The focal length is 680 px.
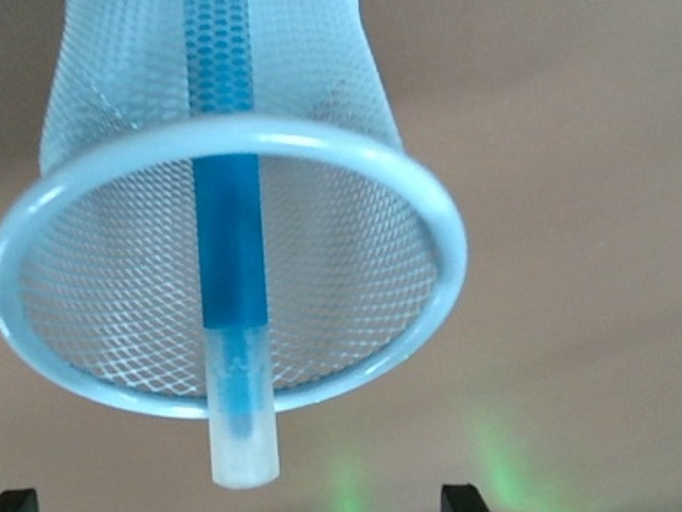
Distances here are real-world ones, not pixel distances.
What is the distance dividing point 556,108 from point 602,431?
31.9 cm

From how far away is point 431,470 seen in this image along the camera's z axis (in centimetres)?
48.9

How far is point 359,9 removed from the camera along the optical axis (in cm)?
19.5

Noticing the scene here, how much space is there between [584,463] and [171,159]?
1.661ft

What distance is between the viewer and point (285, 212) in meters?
0.191

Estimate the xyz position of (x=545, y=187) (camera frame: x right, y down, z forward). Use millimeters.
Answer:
(79, -27, 270)

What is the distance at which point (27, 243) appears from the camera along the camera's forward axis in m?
0.108

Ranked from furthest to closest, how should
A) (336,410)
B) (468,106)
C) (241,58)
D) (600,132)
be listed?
1. (336,410)
2. (600,132)
3. (468,106)
4. (241,58)

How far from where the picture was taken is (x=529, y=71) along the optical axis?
0.224 metres

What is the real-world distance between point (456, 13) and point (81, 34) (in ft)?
0.369

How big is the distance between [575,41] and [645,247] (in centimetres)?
13.2

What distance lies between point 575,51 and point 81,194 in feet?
0.573

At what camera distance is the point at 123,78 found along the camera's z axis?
117 millimetres

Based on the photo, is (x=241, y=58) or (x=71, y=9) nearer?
(x=241, y=58)

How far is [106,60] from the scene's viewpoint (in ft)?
0.403

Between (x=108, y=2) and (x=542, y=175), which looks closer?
(x=108, y=2)

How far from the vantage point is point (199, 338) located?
0.168 meters

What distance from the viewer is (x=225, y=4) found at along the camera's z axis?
0.430 feet

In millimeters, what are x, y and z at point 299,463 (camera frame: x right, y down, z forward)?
(-27, 135, 443)

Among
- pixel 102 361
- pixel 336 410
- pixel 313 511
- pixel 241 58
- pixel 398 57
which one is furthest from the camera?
pixel 313 511

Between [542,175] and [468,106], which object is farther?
[542,175]

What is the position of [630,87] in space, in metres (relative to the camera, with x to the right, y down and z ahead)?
(0.098, -0.057, 0.238)

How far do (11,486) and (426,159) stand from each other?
12.90 inches
